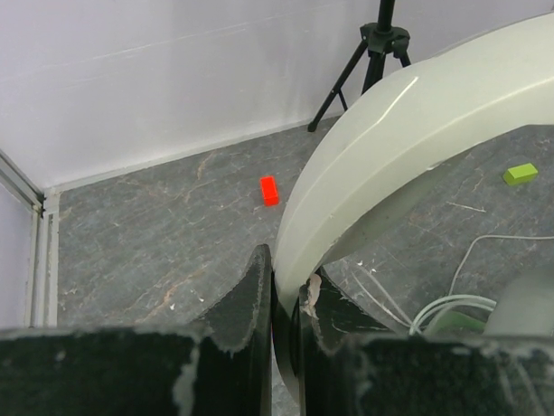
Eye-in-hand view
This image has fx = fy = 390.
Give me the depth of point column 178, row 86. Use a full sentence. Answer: The range from the camera to point column 178, row 86 is 72.9 cm.
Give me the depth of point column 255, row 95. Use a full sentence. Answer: The range from the camera to point column 255, row 95 is 79.4 cm.
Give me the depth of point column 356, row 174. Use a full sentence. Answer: The range from the camera to point column 356, row 174 is 8.9 cm.
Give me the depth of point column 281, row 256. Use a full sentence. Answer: The range from the camera to point column 281, row 256 is 10.9 cm.
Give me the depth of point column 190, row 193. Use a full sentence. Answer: The range from the camera to point column 190, row 193 is 76.9 cm.
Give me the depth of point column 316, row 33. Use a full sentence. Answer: The range from the camera to point column 316, row 33 is 72.8 cm.
